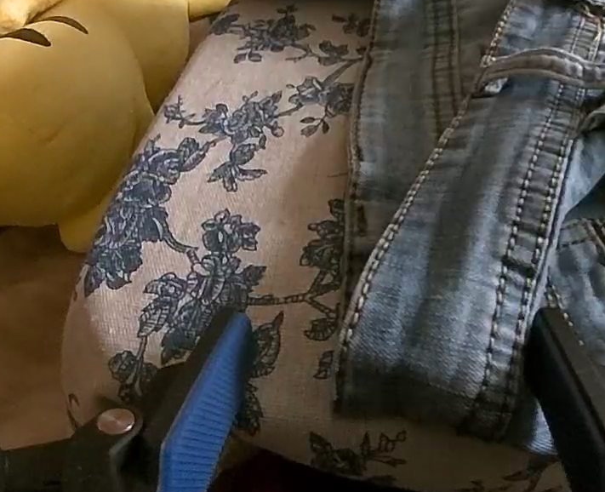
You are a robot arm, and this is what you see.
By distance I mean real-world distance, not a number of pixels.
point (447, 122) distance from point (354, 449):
9.9 cm
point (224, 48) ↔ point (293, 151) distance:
7.9 cm
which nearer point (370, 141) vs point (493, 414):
point (493, 414)
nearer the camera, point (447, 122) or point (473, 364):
point (473, 364)
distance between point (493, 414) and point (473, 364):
1.1 cm
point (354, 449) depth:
11.3 cm
